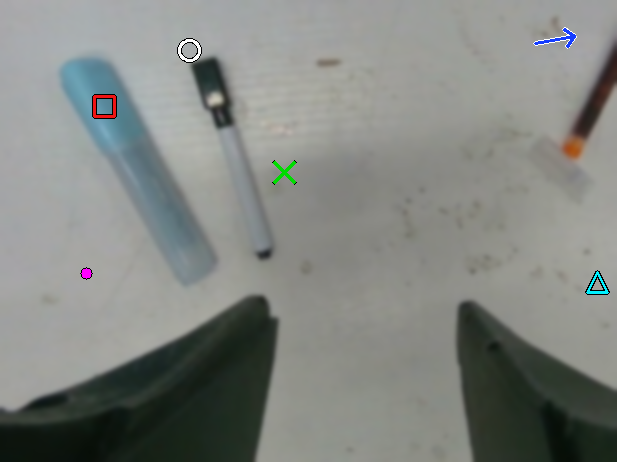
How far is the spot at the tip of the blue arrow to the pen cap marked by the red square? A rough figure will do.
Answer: 25 centimeters.
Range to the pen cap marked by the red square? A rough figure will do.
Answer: 26 centimeters.
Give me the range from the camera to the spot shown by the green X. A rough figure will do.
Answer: 28 centimeters.
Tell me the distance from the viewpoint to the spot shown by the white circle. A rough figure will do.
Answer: 27 centimeters.
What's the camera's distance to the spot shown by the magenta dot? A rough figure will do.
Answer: 29 centimeters.
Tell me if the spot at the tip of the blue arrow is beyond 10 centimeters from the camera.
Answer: Yep.
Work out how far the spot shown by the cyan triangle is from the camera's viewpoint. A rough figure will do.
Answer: 29 centimeters.
